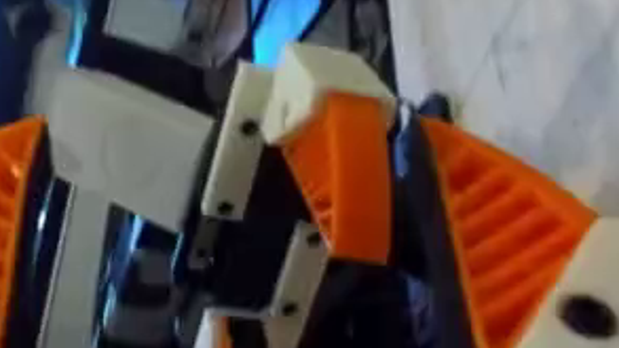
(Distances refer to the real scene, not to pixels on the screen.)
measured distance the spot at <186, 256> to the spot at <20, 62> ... 5 inches.
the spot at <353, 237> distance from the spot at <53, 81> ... 7 inches.
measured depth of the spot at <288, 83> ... 12 inches.
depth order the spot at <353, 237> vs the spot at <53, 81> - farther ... The spot at <53, 81>.
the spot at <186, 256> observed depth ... 15 inches.
